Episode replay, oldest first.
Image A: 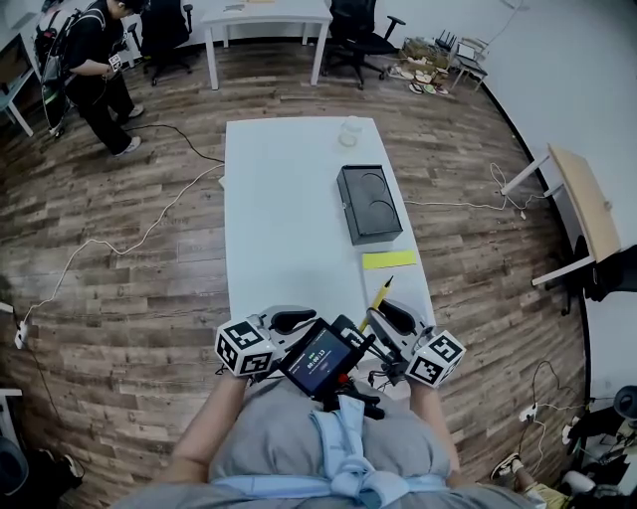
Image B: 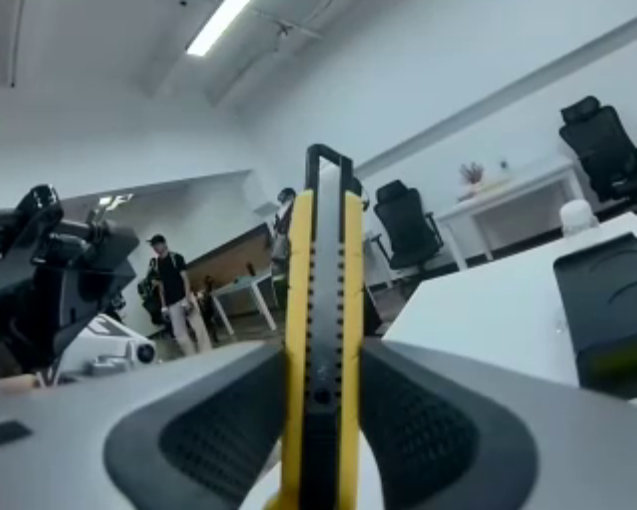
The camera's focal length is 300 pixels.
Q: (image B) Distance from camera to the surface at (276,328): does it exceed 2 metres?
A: yep
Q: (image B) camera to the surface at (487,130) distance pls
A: roughly 2.37 metres
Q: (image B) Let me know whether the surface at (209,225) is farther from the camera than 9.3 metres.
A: nope
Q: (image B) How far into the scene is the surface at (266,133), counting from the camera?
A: roughly 3.70 metres
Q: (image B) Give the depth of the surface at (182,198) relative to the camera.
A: roughly 5.10 metres
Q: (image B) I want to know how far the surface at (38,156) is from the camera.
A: roughly 2.07 metres
